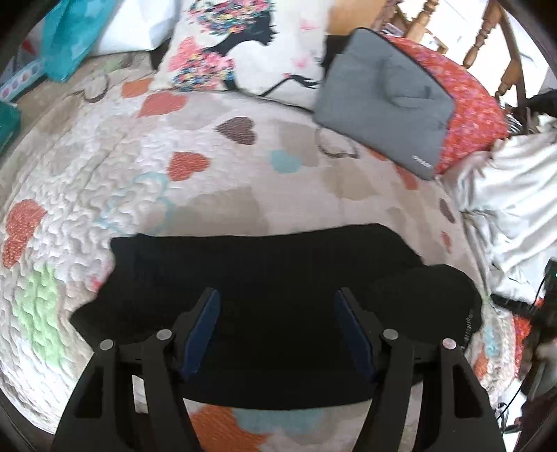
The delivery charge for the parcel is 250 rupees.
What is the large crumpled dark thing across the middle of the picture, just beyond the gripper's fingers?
It is a piece of black cloth, possibly a garment.

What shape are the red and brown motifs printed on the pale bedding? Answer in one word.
Heart

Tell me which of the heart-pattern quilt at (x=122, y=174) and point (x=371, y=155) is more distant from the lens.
point (x=371, y=155)

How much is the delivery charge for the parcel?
The delivery charge is 250 rupees.

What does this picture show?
A robot gripper's two dark fingers reach over a patterned bed where a crumpled black cloth lies, with a grey padded item and other fabrics behind it.

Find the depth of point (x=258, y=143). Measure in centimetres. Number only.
32.2

